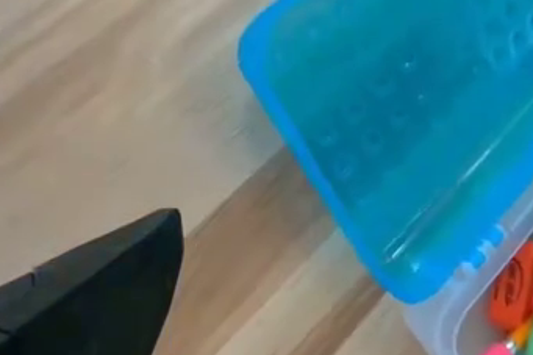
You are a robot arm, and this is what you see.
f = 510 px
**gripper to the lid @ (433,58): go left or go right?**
right

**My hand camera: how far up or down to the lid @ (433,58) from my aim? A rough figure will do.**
14 millimeters up

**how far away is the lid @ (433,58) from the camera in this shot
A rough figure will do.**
240 millimeters

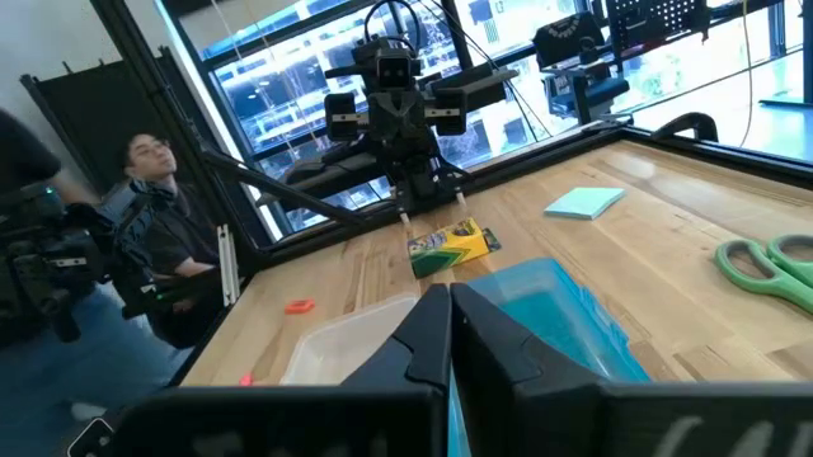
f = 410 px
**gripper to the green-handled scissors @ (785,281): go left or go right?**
right

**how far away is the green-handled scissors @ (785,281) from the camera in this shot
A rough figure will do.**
308 millimeters

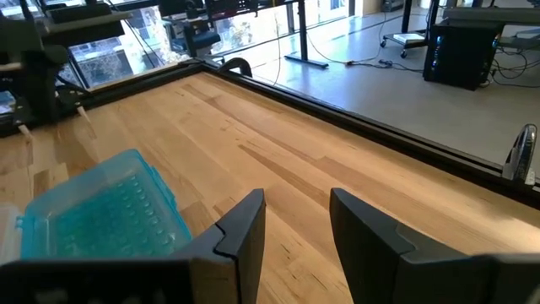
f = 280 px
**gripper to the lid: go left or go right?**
left

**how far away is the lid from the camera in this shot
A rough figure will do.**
278 millimeters

